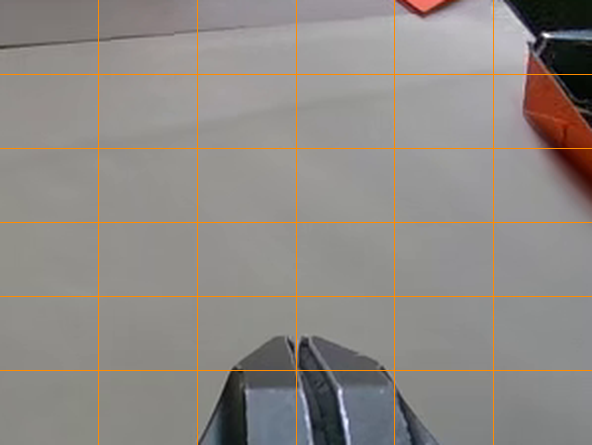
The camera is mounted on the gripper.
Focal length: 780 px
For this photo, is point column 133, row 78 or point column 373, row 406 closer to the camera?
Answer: point column 373, row 406
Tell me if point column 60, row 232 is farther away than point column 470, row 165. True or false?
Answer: false
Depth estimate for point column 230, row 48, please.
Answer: 43.5 centimeters
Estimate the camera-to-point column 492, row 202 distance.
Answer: 43.9 centimeters
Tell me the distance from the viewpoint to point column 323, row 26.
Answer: 52.3 centimeters
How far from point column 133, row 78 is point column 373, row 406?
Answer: 31.2 centimeters
